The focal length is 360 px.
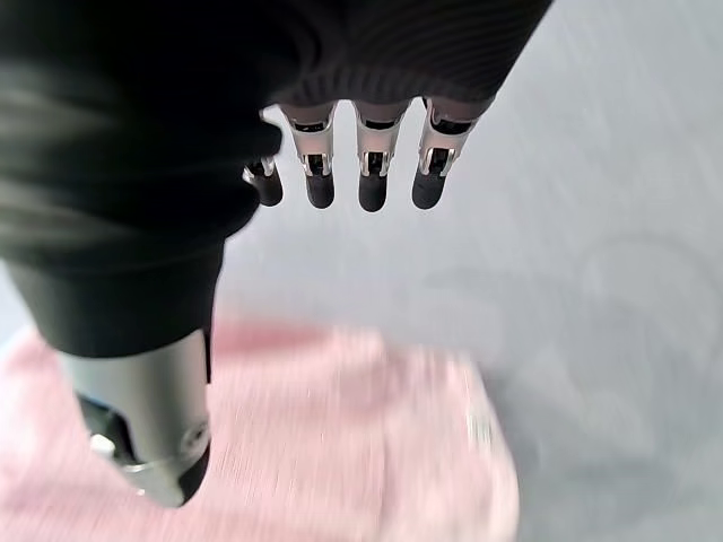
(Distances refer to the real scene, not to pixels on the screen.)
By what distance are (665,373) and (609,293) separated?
13.0cm

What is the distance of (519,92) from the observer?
13.81 inches

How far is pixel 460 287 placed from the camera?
370mm

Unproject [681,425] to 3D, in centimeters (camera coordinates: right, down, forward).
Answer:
(41.2, 16.7, 43.1)

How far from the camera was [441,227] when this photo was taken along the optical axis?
14.12 inches

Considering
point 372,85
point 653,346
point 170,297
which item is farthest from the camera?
point 653,346

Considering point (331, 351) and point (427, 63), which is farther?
point (331, 351)

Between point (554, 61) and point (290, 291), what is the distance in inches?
13.55

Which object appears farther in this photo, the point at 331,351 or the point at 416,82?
the point at 331,351

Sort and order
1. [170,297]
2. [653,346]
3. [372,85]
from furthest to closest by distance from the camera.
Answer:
[653,346], [372,85], [170,297]

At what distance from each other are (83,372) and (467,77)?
0.103m

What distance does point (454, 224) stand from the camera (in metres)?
0.360

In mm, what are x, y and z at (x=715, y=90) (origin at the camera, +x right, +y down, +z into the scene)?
(407, -217, 380)

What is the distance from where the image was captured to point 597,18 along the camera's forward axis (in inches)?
13.84

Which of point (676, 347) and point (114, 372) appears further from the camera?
point (676, 347)

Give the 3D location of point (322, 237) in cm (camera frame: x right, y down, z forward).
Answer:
(-2.1, -4.9, 34.4)

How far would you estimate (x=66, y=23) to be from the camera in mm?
39

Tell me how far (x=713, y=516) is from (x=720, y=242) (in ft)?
1.202

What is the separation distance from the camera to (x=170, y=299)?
0.062 m

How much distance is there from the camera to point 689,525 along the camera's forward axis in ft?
1.491

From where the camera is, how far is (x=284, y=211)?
33.6 centimetres

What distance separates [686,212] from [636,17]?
21.2cm

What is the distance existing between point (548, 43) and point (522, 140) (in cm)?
9.4
